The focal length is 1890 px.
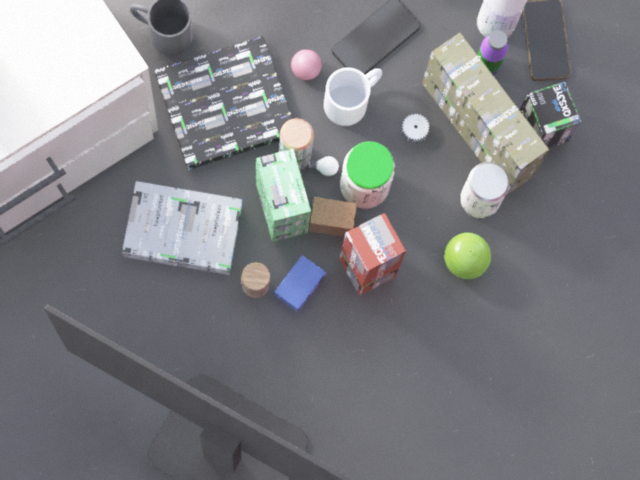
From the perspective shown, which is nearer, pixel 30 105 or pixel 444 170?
pixel 30 105

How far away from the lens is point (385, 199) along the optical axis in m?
3.134

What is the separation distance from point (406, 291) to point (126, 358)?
65.0cm

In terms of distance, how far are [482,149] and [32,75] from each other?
75.8cm

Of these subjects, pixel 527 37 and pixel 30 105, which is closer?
pixel 30 105

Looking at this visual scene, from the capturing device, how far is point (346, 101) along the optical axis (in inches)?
124.57

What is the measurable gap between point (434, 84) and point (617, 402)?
599 millimetres

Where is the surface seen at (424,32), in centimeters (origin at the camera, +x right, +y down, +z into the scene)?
(17.6, -35.0, 320.0)

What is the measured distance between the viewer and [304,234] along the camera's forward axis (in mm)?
3116

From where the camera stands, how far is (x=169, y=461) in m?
3.016

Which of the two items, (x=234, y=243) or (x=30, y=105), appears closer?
(x=30, y=105)

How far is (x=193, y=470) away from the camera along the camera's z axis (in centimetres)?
301.5

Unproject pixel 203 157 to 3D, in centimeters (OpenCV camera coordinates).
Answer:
(-19.1, -13.5, 311.2)

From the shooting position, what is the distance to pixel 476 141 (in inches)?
122.18

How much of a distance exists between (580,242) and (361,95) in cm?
43.8

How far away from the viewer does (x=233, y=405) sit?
9.973 feet

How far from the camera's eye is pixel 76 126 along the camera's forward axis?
9.237 feet
